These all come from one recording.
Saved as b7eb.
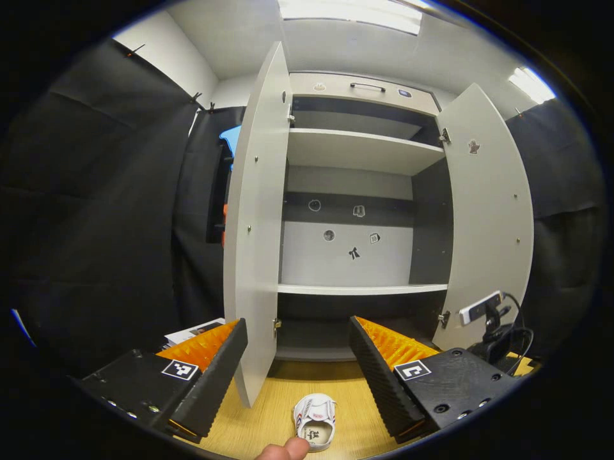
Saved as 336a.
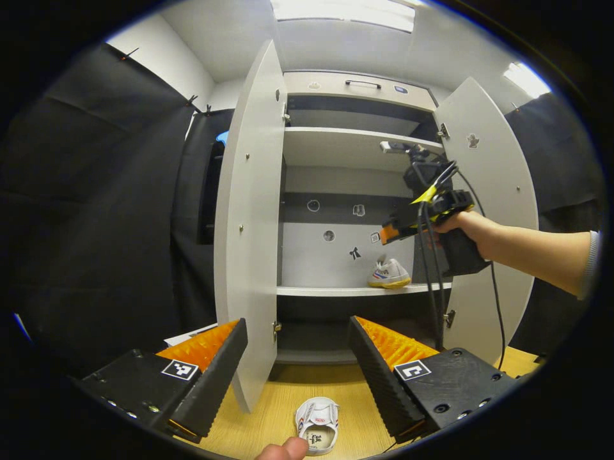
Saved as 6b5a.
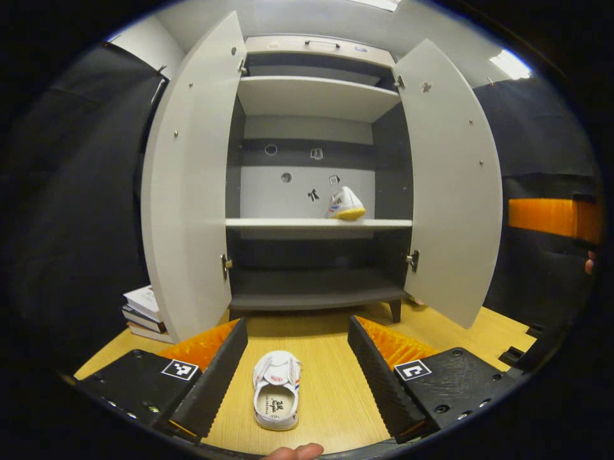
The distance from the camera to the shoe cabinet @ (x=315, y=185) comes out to sixty-eight centimetres.
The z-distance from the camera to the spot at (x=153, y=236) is fifteen centimetres.
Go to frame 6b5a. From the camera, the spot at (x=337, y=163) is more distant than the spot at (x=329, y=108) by eleven centimetres.
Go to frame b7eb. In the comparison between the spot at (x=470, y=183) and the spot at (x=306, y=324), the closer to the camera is the spot at (x=470, y=183).
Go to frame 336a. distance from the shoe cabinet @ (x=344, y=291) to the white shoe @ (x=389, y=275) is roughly eleven centimetres
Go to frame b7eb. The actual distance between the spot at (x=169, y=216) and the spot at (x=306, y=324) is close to seventy-four centimetres.
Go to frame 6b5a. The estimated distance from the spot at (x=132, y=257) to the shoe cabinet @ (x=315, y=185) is eighty-three centimetres.
